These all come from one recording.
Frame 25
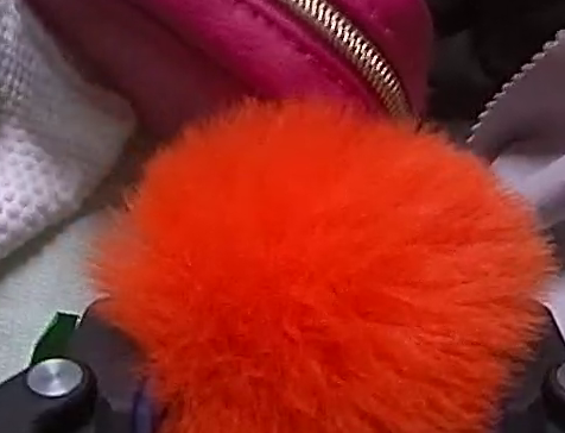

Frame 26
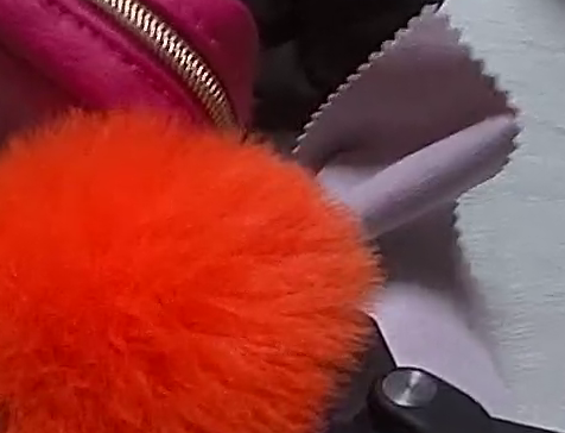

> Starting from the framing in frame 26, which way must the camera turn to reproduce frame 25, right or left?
Left.
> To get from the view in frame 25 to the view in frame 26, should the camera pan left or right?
Right.
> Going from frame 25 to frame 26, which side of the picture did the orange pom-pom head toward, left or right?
Left.
